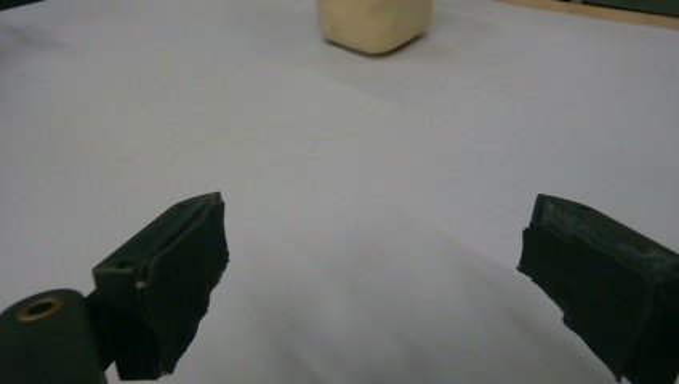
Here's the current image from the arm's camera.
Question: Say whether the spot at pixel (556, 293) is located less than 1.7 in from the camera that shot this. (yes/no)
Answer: no

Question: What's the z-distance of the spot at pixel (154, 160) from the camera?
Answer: Around 218 mm.

